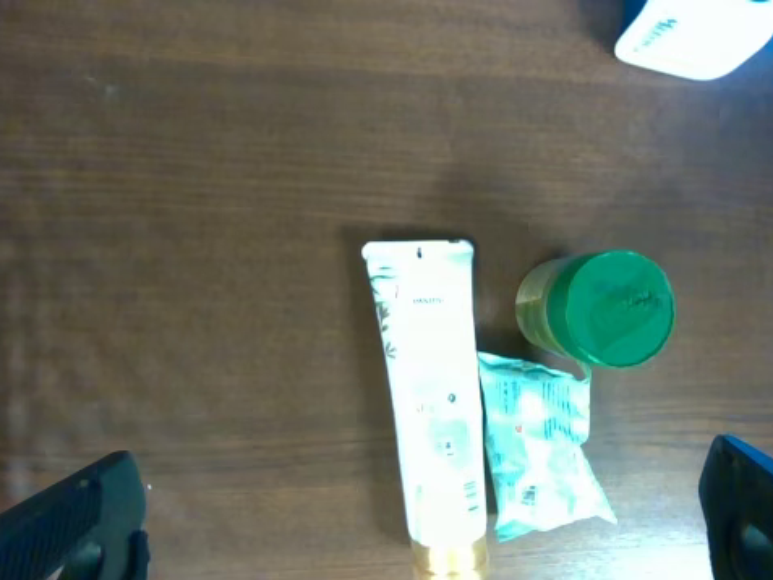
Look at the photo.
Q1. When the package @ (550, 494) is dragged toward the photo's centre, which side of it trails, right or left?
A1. Right

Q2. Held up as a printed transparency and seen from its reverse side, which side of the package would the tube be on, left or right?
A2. Right

